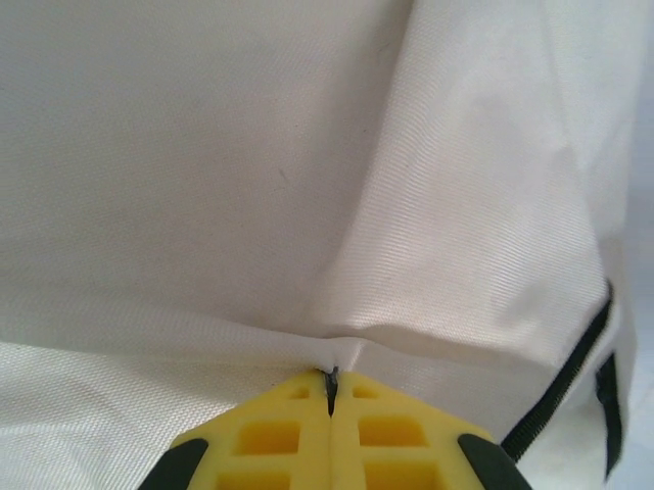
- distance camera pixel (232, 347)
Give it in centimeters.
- Somewhere near 9.6cm.
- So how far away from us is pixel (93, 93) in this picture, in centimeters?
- About 9.3cm.
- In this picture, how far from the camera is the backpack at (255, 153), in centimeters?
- Its depth is about 10.8cm.
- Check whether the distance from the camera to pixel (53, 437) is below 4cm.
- no
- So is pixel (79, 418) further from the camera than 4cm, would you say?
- yes
